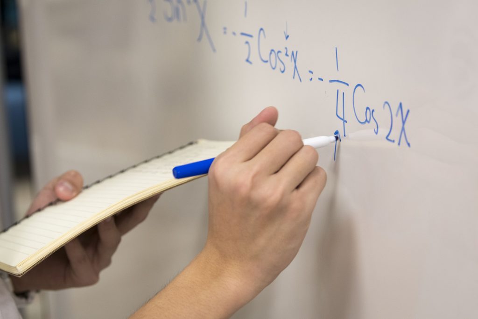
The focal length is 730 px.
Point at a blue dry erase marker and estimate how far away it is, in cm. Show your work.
Position in the image: (207, 163)
Edges: (172, 173), (337, 138)
Apparent size = sqrt((337 - 172)^2 + (173 - 138)^2) = 169 px
Real size ≈ 12.3 cm
Depth = focal length * real size / apparent size = 730 * 12.3 / 169 = 53.1 cm
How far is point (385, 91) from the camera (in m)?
0.493
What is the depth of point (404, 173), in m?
0.491
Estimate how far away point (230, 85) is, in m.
0.652
